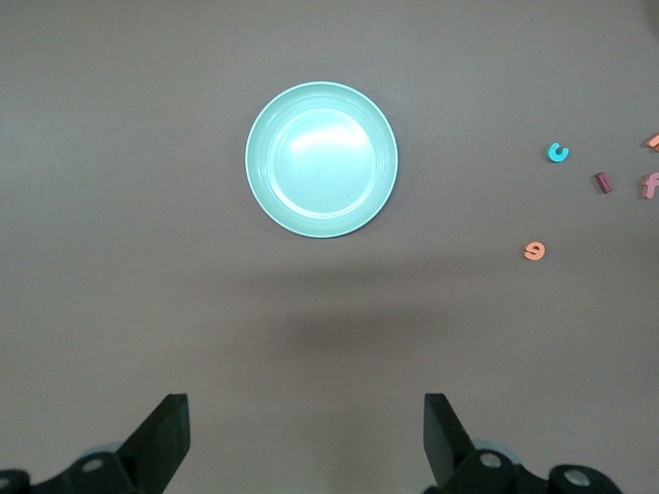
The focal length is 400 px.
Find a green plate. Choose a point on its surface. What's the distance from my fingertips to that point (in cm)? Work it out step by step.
Where the fingertips would meet: at (307, 402), depth ≈ 16.4 cm
Green plate: at (321, 159), depth ≈ 53.4 cm
Forward = object depth - fingertip depth = 53.4 - 16.4 = 37.0 cm
Right of the fingertips ≈ -0.4 cm
Down from the fingertips ≈ -18.6 cm
Straight-line distance = √(forward² + right² + down²) = √(37.0² + (-0.4)² + (-18.6)²) = 41.4 cm
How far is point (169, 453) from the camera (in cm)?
13.2
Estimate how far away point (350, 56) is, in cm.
51.3
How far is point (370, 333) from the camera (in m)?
0.58
